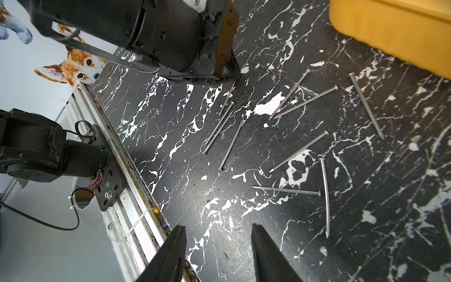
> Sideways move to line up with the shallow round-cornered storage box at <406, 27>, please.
160 mm to the right
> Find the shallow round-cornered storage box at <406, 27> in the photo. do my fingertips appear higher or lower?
lower
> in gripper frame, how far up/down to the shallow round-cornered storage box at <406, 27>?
109 mm up
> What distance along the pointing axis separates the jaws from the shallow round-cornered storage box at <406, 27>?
about 101 mm
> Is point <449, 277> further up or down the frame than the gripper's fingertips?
down
